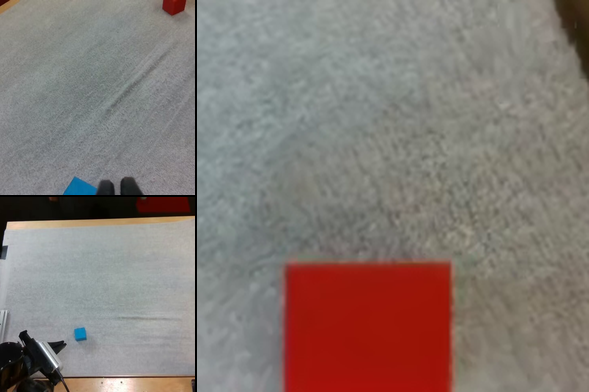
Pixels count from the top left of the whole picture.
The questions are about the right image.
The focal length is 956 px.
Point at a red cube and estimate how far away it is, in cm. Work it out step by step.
Location: (369, 347)
Opposite edges: (284, 347), (452, 347)
Size in the image = 452 − 284 = 168 px
Physical size ≈ 3.9 cm
Depth = focal length × physical size ÷ size in the image = 956 × 3.9 ÷ 168 = 22.2 cm
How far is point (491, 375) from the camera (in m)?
0.26
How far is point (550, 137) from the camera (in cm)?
26.6
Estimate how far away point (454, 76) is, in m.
0.27
